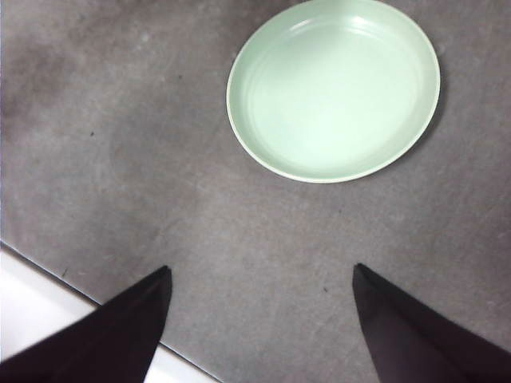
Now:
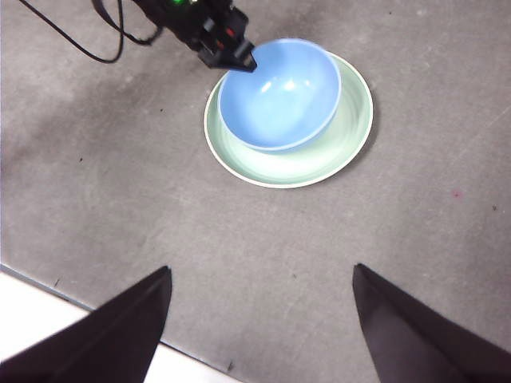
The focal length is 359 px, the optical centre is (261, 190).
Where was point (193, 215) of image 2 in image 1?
[211, 207]
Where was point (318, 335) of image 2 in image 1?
[350, 364]
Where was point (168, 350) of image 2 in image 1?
[181, 362]
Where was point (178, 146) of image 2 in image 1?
[197, 122]
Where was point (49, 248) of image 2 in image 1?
[58, 233]
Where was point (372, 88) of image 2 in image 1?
[440, 54]
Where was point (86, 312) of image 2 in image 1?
[93, 307]
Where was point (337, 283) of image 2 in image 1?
hidden
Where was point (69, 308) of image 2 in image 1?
[77, 302]
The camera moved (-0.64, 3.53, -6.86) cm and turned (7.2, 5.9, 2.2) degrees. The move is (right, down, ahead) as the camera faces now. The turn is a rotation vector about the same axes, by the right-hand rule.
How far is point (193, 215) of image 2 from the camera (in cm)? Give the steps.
Same point in image 1: (211, 207)
Lens distortion: small
With the camera's turn undone = (211, 207) rotated by (-7.2, -5.9, -2.2) degrees = (173, 256)
Disparity in y = 256 - 215 = 41 px
Pixels from centre = 256 - 190 = 66 px
Depth = (focal length * move down - pixels from centre * move ahead) / disparity = (359 * 3.53 - 66 * (-6.86)) / 41 = (1267.27 - (-452.76)) / 41 = 1720.03 / 41 = 42.0 cm
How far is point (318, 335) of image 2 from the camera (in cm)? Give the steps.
Same point in image 1: (350, 364)
Lens distortion: small
With the camera's turn undone = (350, 364) rotated by (-7.2, -5.9, -2.2) degrees = (324, 416)
Disparity in y = 416 - 335 = 81 px
Pixels from centre = 416 - 190 = 226 px
Depth = (focal length * move down - pixels from centre * move ahead) / disparity = (359 * 3.53 - 226 * (-6.86)) / 81 = (1267.27 - (-1550.36)) / 81 = 2817.63 / 81 = 34.8 cm
